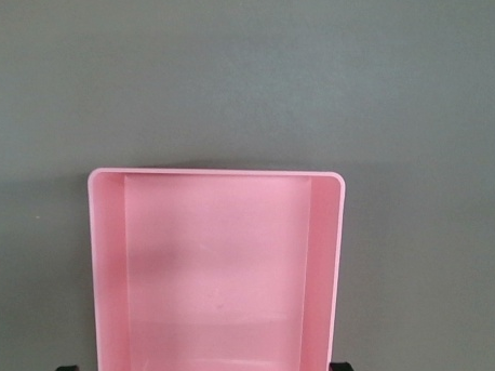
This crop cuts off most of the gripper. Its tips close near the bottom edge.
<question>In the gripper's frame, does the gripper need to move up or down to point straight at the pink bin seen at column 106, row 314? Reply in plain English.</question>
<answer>It's down in the gripper's frame.</answer>
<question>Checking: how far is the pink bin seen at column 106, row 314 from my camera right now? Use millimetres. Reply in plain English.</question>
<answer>It's roughly 445 mm from the lens.</answer>
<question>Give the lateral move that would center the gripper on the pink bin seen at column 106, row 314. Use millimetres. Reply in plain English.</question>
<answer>From here, 121 mm left.</answer>
